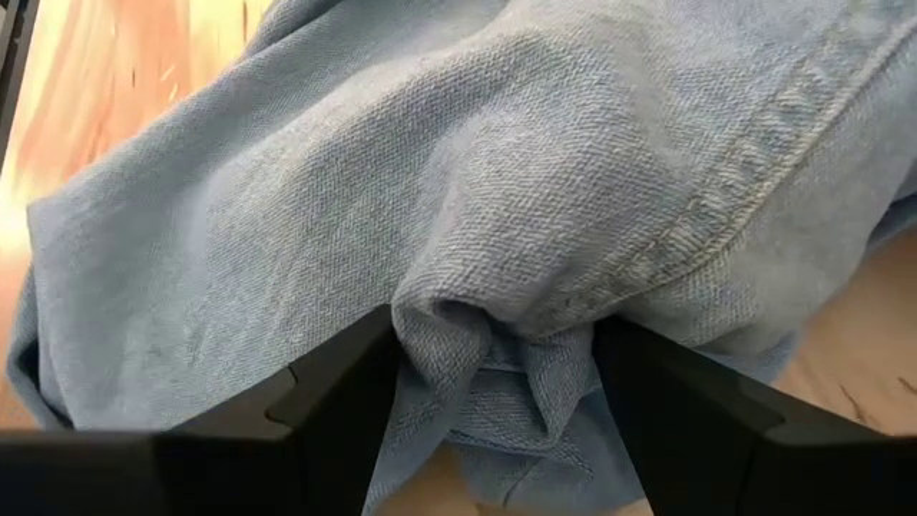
Question: What is the remaining forward travel for the fingers to reach the denim? Round it.
Answer: 0.01 m

Question: Give me the in-plane correction for aiming the gripper at the denim. Round it.
Answer: left 0.02 m and up 0.04 m

